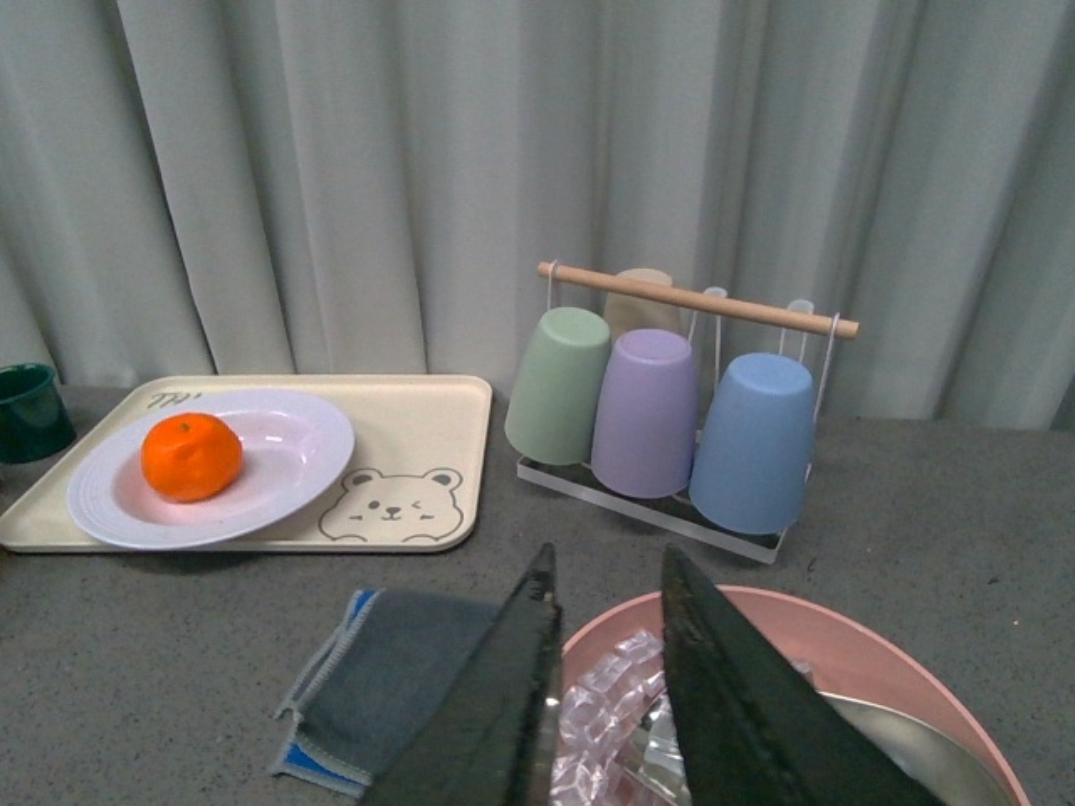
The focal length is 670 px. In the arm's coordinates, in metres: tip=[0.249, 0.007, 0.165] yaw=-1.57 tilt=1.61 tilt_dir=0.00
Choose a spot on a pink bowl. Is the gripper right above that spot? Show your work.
Pink bowl: at (941, 714)
Going straight down, the gripper lands: below the picture
Gap right in the picture ~ 0.161 m
Gap up in the picture ~ 0.113 m
Picture right, in the arm's axes = (cos(yaw), sin(yaw)) = (cos(-1.57), sin(-1.57)) = (0.001, -1.000)
Picture up, in the arm's axes = (-sin(yaw), cos(yaw)) = (1.000, 0.001)
Move = gap right * picture right + gap up * picture up = 0.161 * (0.001, -1.000) + 0.113 * (1.000, 0.001) = (0.113, -0.161) m
Goal = tip + move = (0.249, 0.007) + (0.113, -0.161) = (0.362, -0.154) m
Length of the move = sqrt(0.113**2 + (-0.161)**2) = 0.197 m
Lined up (within 0.02 m)? 0.197 >= 0.02, so no
